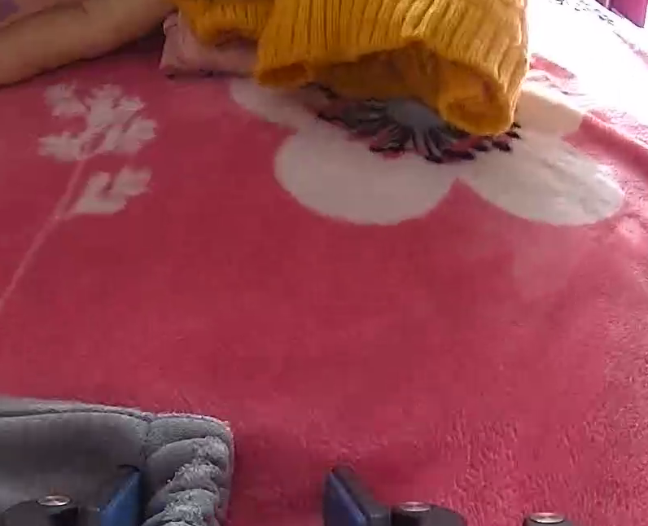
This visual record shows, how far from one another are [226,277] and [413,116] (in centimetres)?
16.5

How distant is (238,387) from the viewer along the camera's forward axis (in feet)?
0.629

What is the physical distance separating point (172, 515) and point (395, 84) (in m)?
0.267

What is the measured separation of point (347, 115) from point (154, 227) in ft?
0.450

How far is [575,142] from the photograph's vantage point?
0.323 meters

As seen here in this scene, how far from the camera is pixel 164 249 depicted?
24.6 centimetres

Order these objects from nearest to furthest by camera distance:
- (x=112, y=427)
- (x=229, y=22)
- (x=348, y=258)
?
(x=112, y=427)
(x=348, y=258)
(x=229, y=22)

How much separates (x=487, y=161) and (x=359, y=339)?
5.60 inches

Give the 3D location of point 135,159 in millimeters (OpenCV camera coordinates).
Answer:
(-97, -55, 302)

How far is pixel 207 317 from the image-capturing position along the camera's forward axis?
21.6cm

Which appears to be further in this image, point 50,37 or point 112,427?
point 50,37

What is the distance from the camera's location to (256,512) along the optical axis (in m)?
0.157

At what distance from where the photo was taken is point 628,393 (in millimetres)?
189

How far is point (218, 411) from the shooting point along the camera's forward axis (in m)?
0.184

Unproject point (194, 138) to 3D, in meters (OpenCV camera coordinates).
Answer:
(-0.068, -0.068, 0.315)

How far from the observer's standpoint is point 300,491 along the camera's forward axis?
163mm

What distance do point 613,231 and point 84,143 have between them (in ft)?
0.918

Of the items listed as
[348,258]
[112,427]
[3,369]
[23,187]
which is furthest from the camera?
[23,187]

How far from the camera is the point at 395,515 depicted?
95 millimetres

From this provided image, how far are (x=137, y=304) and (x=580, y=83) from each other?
33.7 cm

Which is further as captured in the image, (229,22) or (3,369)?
(229,22)

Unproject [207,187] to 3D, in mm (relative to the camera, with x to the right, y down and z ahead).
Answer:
(-54, -36, 280)

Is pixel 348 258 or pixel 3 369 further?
pixel 348 258
